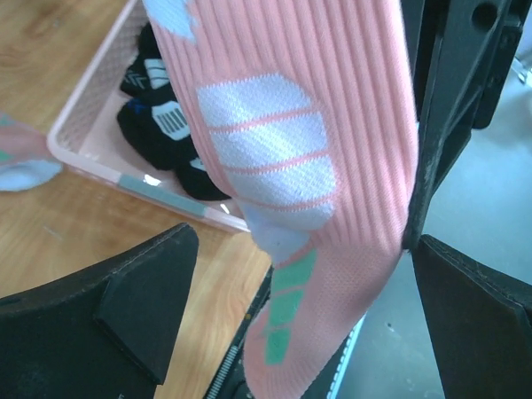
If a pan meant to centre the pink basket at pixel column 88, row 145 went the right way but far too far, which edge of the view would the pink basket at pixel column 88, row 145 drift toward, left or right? right
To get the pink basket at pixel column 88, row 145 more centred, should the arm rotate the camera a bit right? no
